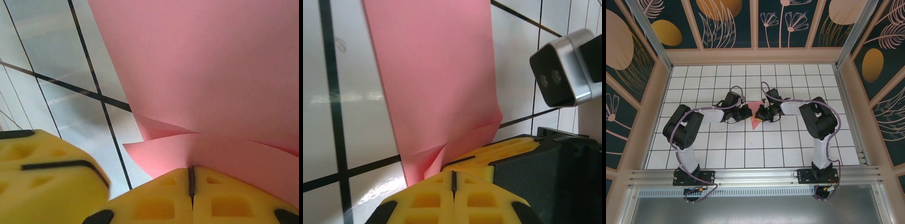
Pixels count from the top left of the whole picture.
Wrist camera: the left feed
Would the gripper have to move left or right to meet the paper at pixel (253, 44)? Return JSON.
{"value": "right"}
From the gripper's perspective, how far above or below its aim is the paper at pixel (253, 44), in centimetres? Return JSON. Positive means down.
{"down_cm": -5.5}
What's the z-distance of the paper at pixel (253, 44) from the camera, in centimetres? Return JSON.
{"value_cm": 5.7}
